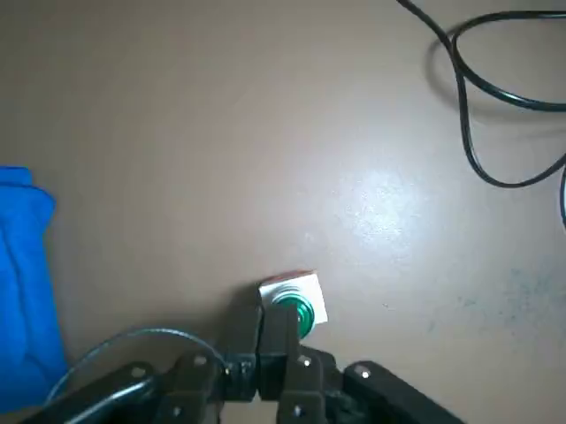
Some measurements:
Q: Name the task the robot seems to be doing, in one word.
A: Pressing
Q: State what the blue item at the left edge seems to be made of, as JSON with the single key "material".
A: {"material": "fabric"}
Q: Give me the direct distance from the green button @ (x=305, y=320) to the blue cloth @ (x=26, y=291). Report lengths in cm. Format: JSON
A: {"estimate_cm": 20.1}
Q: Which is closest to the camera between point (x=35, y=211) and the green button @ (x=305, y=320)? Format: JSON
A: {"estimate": "green button @ (x=305, y=320)"}
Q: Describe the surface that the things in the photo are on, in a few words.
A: A smooth, plain, greyish-beige surface
